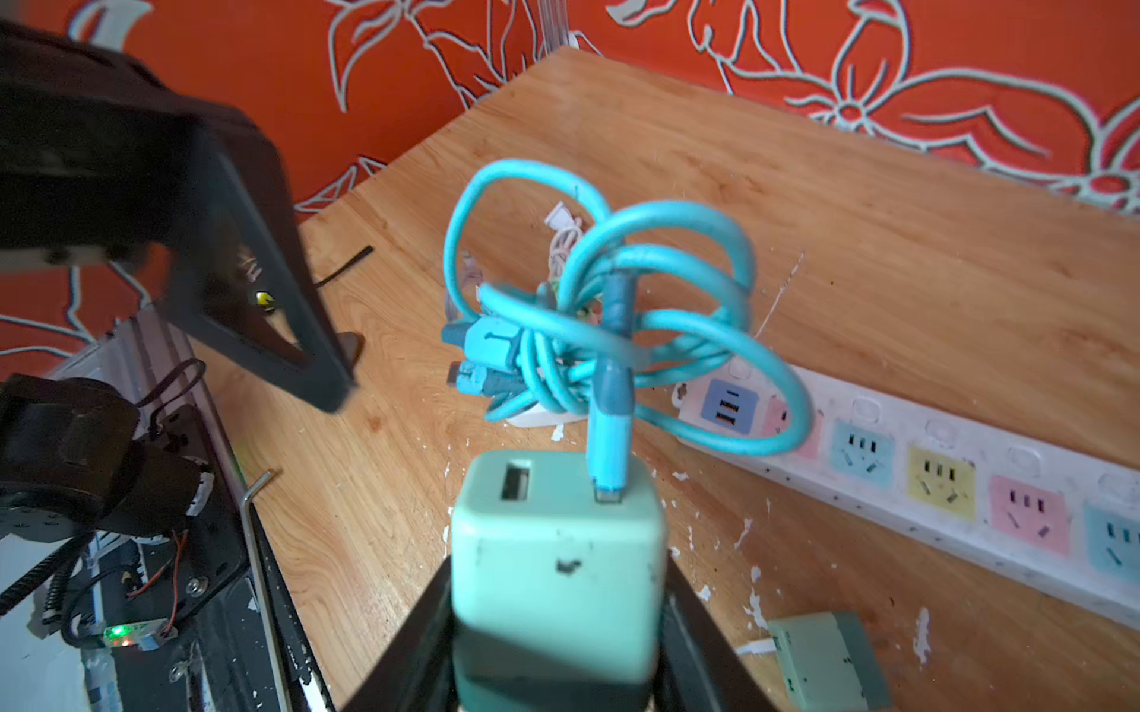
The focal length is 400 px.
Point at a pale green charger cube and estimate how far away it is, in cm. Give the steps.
Location: (556, 557)
Endpoints: (452, 581), (664, 581)
Apparent size = 664 - 452 = 212 px
Actual size ≈ 3.8 cm
Distance = focal length × actual size / apparent size = 400 × 3.8 / 212 = 7.2 cm
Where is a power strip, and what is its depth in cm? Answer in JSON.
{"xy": [1007, 500], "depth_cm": 23.9}
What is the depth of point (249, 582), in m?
0.32
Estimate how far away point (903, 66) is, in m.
0.43
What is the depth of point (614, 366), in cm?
7.4
